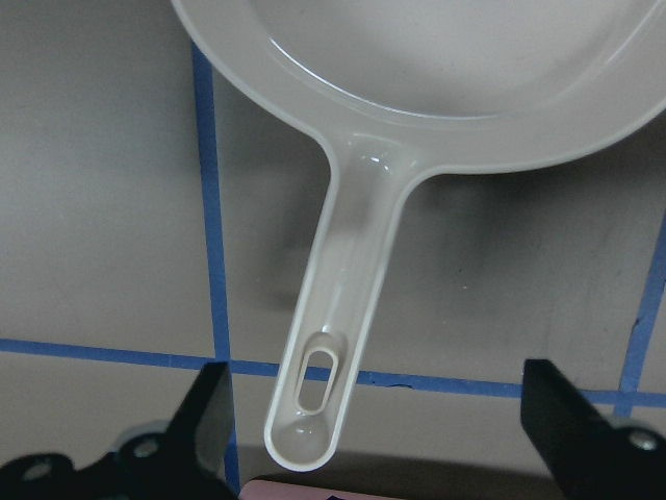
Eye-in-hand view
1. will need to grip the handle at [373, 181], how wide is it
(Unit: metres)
About 0.034 metres across.
